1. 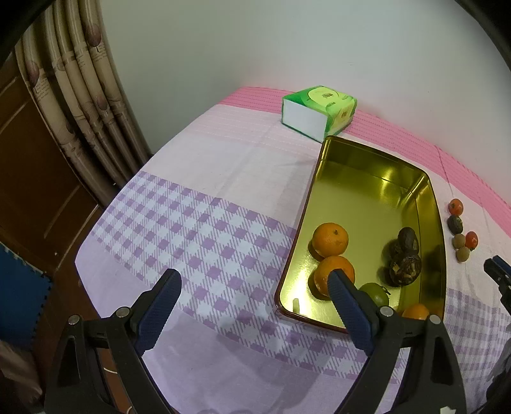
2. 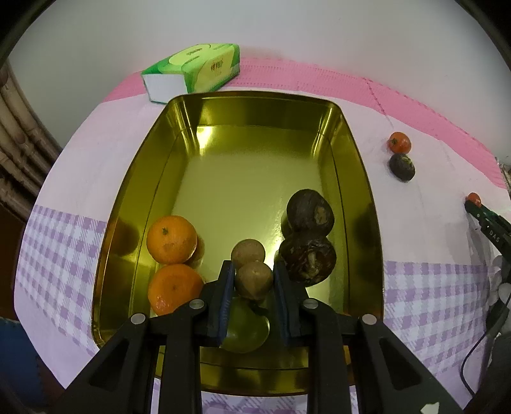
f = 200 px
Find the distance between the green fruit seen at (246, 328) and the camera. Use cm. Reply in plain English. That's 9.9 cm.
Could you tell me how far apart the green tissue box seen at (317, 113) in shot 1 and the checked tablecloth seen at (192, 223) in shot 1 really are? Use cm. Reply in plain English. That's roughly 25.4 cm.
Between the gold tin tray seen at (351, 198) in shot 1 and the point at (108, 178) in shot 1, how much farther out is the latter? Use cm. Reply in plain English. Around 59.3 cm, I think.
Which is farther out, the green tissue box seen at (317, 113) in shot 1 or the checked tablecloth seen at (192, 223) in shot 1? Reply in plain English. The green tissue box, I'd say.
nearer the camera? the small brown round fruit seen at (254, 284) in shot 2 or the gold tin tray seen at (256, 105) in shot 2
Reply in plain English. The small brown round fruit sits closer.
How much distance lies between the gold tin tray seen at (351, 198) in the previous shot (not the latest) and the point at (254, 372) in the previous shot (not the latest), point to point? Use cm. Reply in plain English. It comes to 23.8 cm.
